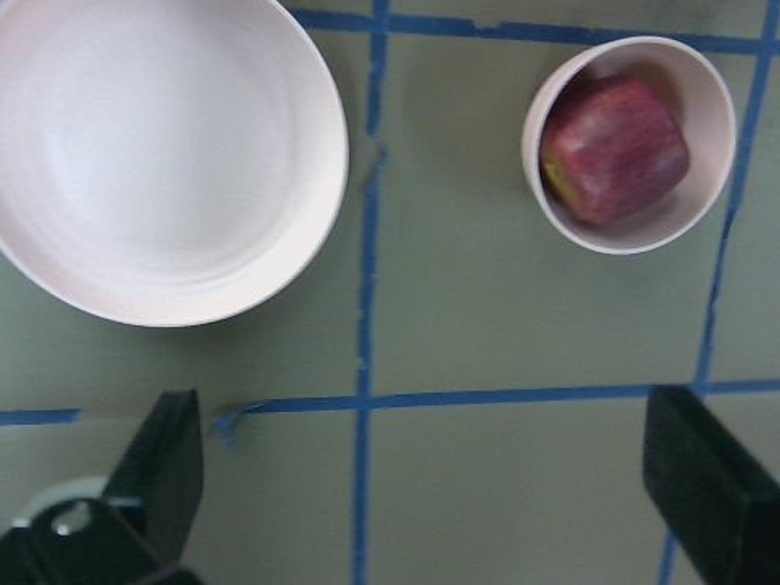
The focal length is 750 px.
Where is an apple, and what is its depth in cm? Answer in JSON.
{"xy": [612, 145], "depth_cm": 38.4}
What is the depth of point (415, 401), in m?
0.458
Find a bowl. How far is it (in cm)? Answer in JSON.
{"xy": [683, 77], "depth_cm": 40.4}
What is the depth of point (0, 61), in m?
0.340
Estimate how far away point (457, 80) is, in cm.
39.5
